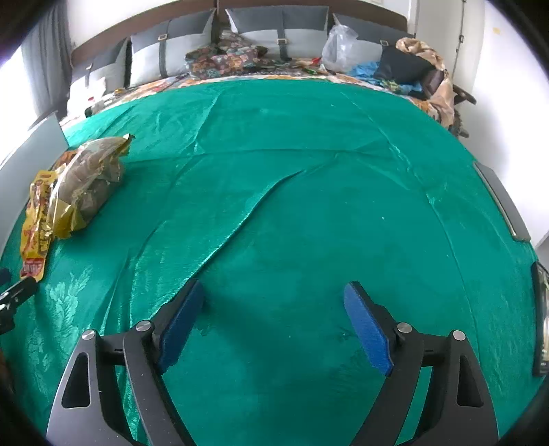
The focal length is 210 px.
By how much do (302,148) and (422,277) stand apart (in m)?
0.16

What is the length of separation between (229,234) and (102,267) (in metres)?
0.10

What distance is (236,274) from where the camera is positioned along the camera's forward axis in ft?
0.39

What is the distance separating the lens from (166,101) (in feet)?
1.11

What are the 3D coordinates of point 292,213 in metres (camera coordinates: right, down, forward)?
(0.015, -0.009, 0.148)

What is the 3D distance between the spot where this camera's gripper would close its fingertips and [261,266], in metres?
0.02

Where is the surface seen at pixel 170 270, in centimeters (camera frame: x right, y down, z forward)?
(-6.3, 2.8, 12.0)

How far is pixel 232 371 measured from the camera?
85 millimetres

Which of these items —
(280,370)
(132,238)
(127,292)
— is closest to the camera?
(280,370)

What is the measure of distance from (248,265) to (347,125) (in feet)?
0.76

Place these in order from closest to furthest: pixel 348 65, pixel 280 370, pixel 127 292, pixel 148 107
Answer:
1. pixel 280 370
2. pixel 127 292
3. pixel 148 107
4. pixel 348 65

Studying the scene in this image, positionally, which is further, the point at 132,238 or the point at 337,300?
the point at 132,238

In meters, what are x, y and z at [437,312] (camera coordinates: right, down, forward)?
(0.110, 0.057, 0.098)

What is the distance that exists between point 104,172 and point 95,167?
14 millimetres

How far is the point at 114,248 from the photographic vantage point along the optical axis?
0.420ft

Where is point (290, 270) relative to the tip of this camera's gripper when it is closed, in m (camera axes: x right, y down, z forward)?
(0.010, -0.010, -0.008)

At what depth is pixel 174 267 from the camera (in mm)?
121

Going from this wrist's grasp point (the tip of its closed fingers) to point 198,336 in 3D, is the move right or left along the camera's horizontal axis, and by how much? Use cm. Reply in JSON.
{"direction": "left", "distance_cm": 3.9}

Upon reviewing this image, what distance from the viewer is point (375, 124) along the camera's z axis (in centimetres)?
25.9

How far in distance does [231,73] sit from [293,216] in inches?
34.14

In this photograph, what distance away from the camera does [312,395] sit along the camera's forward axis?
77mm

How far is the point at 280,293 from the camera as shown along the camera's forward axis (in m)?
0.11

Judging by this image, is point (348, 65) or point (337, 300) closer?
point (337, 300)

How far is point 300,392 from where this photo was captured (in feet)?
0.26

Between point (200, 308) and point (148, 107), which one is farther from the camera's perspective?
point (148, 107)

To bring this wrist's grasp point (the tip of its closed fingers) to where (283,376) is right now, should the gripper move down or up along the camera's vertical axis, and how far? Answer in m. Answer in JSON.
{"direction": "down", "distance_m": 0.037}
